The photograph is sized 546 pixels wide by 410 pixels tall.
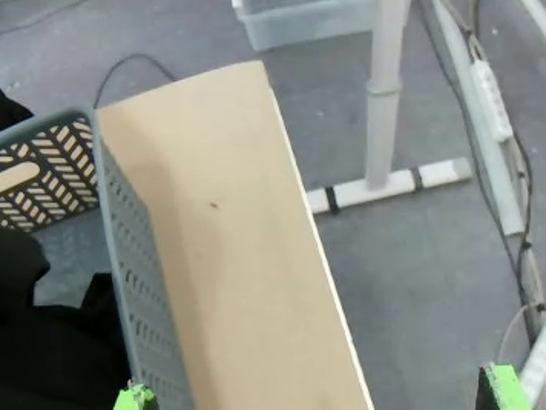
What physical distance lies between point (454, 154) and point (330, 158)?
13.16 inches

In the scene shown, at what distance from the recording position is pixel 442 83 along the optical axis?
1.546 metres

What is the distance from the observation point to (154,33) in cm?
179.1

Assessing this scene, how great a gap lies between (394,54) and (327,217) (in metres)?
0.573

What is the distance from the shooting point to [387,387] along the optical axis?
121.4cm

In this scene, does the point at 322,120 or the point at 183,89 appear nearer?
the point at 183,89

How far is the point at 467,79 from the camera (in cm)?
153.0

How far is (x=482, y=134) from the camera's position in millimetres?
1442

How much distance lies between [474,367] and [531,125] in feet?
2.322

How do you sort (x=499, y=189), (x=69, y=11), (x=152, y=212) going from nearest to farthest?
(x=152, y=212) → (x=499, y=189) → (x=69, y=11)

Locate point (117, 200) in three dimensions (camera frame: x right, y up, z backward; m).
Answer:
(-0.102, 0.004, -0.358)

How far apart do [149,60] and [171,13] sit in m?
0.214

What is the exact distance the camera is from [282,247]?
0.435 meters

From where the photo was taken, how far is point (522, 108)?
1.474 meters

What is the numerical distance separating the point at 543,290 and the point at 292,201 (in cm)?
104.2

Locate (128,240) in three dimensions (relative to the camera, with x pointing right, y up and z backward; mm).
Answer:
(-94, -21, -353)

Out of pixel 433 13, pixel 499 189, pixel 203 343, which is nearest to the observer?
pixel 203 343

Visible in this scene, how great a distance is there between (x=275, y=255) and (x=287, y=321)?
0.176 ft

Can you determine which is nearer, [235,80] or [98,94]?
[235,80]

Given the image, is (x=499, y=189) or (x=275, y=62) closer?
(x=499, y=189)

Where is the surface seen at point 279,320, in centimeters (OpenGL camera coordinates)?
(0.5, -8.5, -41.0)

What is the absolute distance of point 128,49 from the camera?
177.3 centimetres

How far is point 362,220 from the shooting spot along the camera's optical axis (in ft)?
4.597
